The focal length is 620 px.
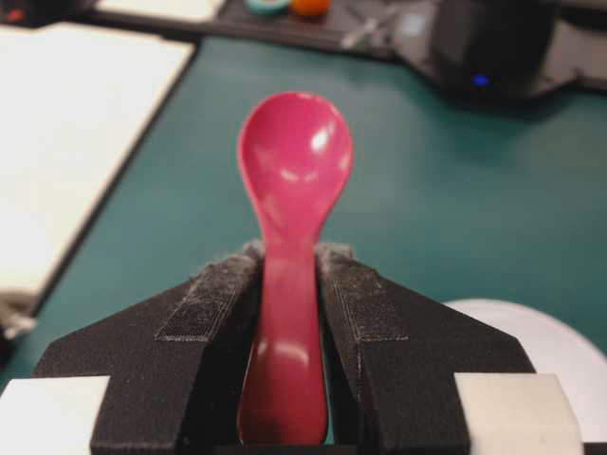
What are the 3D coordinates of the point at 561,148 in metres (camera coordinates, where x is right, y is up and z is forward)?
(0.256, 0.086, 0.602)

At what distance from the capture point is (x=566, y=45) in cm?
67.6

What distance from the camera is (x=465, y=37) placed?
61.4cm

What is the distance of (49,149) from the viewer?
58.2cm

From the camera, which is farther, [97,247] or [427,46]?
[427,46]

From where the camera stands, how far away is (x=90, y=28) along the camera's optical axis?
0.726 meters

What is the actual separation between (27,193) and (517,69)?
1.597 ft

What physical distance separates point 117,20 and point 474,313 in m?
0.570

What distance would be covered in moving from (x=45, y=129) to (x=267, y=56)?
0.829 ft

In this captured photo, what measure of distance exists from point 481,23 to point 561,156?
0.492 feet

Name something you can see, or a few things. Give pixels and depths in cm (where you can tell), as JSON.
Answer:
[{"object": "spoon", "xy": [296, 161]}, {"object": "bowl", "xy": [545, 342], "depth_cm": 39.2}]

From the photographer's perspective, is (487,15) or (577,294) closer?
(577,294)

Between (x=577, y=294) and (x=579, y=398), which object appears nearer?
(x=579, y=398)

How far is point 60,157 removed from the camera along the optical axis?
574 millimetres

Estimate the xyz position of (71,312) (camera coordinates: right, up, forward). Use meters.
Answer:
(-0.171, -0.057, 0.462)

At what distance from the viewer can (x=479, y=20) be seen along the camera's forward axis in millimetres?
592

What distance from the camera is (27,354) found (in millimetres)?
435

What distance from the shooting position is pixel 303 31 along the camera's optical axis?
2.361ft
